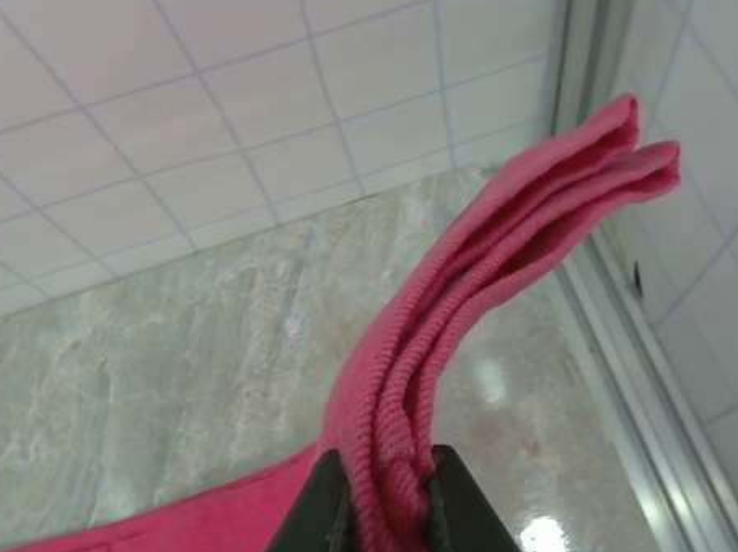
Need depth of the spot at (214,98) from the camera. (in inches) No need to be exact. 15 in.
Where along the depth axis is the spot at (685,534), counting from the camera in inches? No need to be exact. 16 in.
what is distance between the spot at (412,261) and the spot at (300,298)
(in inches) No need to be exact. 4 in.
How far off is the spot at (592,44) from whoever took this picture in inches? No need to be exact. 15 in.
